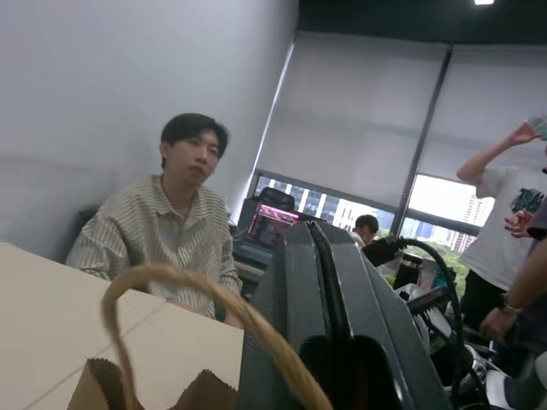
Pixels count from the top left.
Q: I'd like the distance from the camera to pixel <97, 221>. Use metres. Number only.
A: 0.986
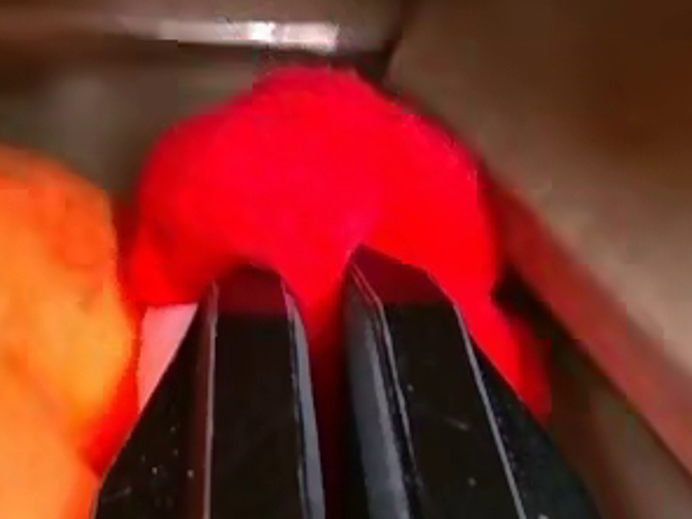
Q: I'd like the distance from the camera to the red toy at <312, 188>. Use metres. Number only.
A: 0.097
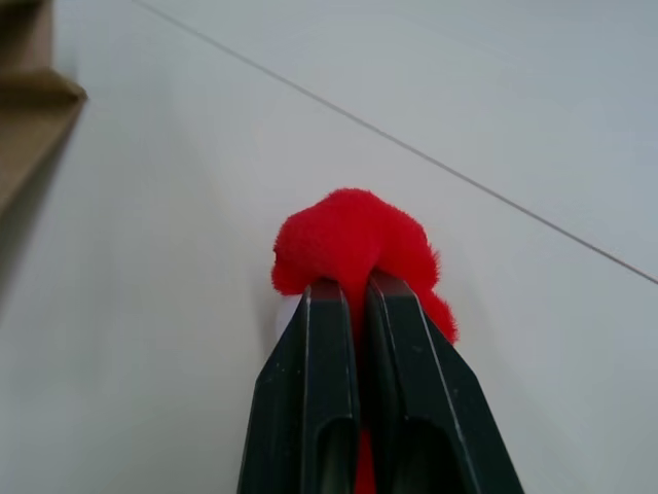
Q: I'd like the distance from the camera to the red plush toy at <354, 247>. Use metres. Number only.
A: 0.088
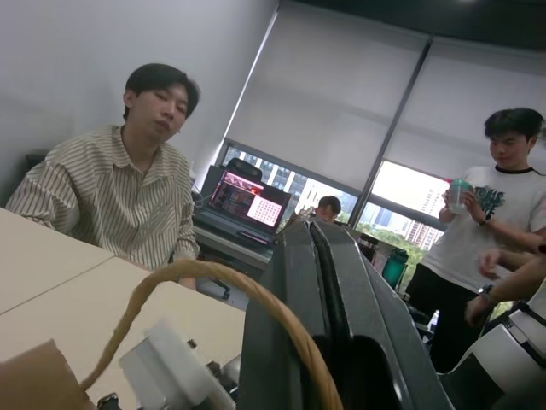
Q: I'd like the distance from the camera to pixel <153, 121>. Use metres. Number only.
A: 0.905
